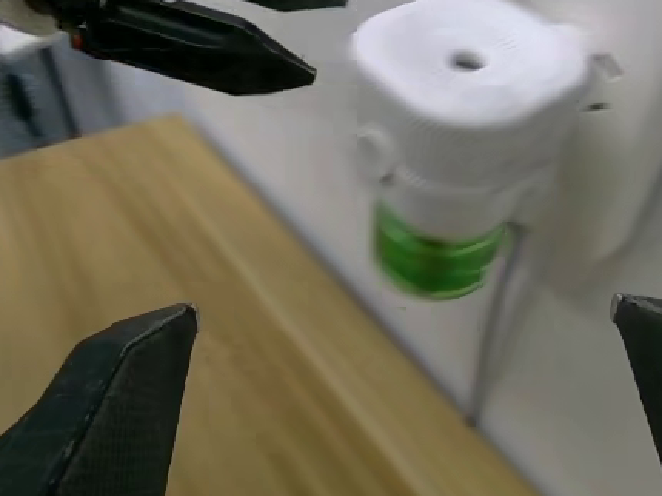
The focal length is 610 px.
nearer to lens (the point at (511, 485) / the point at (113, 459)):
the point at (113, 459)
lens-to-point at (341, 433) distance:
15.1 inches
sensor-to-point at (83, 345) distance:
3.3 inches
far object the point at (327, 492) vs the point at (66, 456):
the point at (327, 492)
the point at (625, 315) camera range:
3.8 inches
